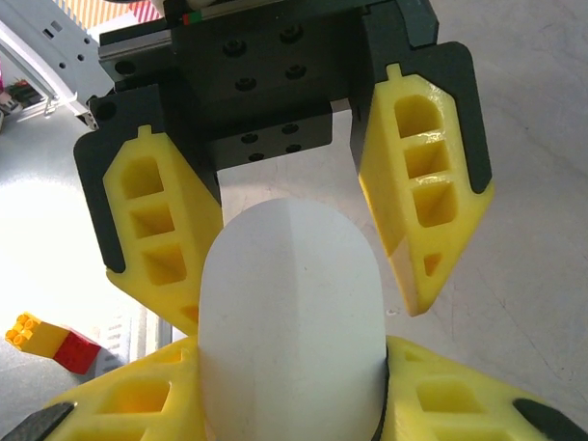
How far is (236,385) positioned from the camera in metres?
0.076

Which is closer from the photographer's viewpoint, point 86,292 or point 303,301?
point 303,301

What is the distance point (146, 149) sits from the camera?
9.6 cm

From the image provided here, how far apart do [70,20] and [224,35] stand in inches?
13.21

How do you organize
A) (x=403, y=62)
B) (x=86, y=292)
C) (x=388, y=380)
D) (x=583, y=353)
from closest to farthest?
(x=388, y=380)
(x=403, y=62)
(x=583, y=353)
(x=86, y=292)

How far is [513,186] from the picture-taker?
37.0 centimetres

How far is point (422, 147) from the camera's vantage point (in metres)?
0.096

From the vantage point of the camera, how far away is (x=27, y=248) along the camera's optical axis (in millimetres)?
515

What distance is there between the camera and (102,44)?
109 millimetres

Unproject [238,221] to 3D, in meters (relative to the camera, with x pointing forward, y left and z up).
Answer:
(0.083, 0.012, 0.000)

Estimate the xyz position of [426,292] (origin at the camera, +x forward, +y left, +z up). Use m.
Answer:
(0.098, -0.034, -0.019)

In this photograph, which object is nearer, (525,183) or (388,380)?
(388,380)

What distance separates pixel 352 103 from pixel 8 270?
22.19 inches

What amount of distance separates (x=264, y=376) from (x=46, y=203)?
0.600 meters

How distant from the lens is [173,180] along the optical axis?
96 mm

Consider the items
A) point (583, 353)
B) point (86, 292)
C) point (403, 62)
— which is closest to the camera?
point (403, 62)

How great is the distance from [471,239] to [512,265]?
40 mm

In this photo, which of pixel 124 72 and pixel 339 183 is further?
pixel 339 183

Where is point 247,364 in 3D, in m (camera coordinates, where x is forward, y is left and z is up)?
(0.076, 0.009, -0.029)

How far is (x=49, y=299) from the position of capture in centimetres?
45.9

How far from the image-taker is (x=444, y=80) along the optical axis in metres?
0.097

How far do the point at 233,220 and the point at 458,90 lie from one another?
6.6 centimetres

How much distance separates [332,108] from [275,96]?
0.024m
